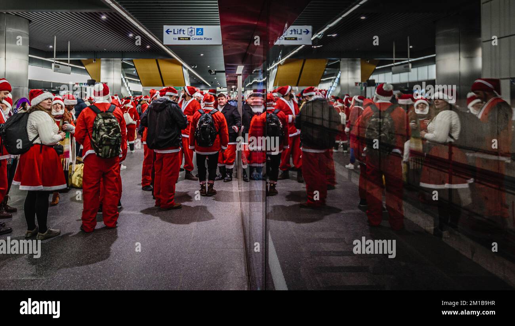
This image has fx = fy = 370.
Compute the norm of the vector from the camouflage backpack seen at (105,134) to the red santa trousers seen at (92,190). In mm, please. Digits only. 711
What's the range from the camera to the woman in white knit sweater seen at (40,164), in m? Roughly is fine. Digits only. 4.20
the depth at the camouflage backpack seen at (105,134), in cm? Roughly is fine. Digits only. 440
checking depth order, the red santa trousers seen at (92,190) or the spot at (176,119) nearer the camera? red santa trousers seen at (92,190)
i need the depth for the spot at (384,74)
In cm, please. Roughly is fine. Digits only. 136
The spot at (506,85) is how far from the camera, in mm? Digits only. 1218
